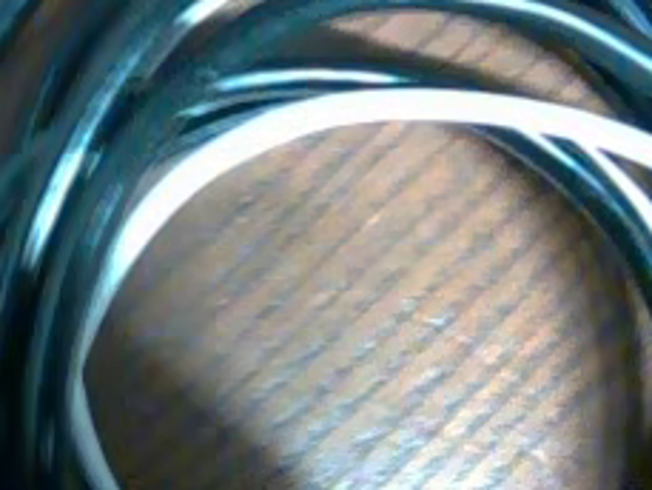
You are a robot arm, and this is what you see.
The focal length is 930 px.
<question>dist point column 197, row 243 to point column 539, row 348?
A: 2.8 cm B: 4.3 cm</question>
<answer>B</answer>
<question>What's the range from the camera to point column 197, row 243?
A: 23.8 cm B: 10.6 cm C: 15.9 cm D: 7.0 cm</question>
<answer>B</answer>
<question>Need depth of point column 488, row 106 from the camera.
A: 5.7 cm B: 10.8 cm C: 3.0 cm D: 1.6 cm</question>
<answer>B</answer>
<question>what is distance of point column 525, row 155 to the camera
A: 11.4 cm B: 32.2 cm C: 19.1 cm</question>
<answer>A</answer>
